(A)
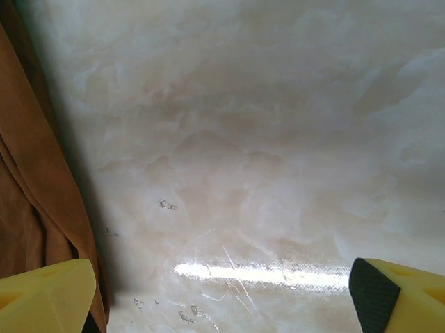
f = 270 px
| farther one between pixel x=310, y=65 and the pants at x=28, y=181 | pants at x=28, y=181 |
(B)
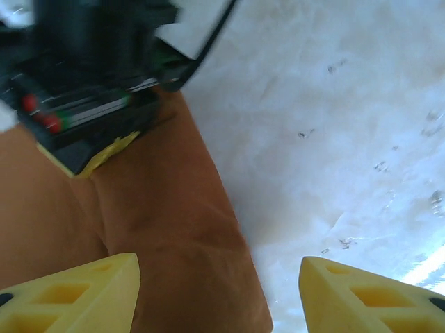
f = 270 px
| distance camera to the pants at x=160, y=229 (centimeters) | 16.2 |
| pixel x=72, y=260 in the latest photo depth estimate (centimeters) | 23.8 |
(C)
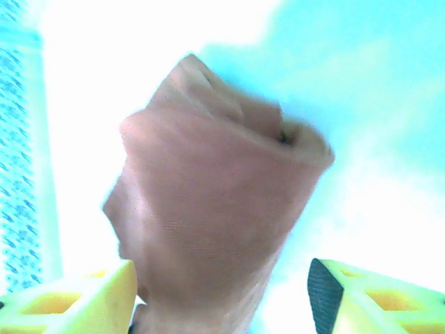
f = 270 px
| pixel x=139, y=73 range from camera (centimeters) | 30.6 |
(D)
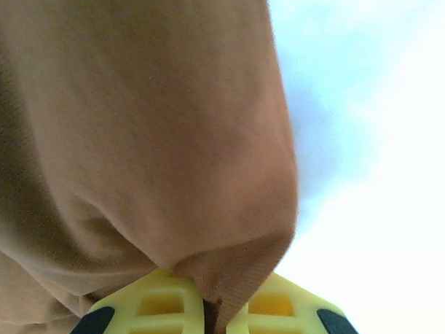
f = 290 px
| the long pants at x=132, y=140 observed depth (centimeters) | 8.5 |
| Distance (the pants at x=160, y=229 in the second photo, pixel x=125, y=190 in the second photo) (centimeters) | 3.4 |
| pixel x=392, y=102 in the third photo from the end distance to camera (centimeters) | 18.5 |
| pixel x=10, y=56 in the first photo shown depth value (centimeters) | 18.1 |
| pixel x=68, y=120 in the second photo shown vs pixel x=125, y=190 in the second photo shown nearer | pixel x=68, y=120 in the second photo shown |
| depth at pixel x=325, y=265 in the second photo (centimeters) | 8.3 |
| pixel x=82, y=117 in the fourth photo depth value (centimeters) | 8.6 |
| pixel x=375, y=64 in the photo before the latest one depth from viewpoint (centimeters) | 13.3 |
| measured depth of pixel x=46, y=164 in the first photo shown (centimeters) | 18.5 |
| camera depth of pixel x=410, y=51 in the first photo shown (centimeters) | 11.7 |
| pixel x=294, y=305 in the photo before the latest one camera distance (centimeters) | 17.7 |
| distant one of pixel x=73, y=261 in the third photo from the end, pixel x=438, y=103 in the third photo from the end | pixel x=73, y=261 in the third photo from the end |
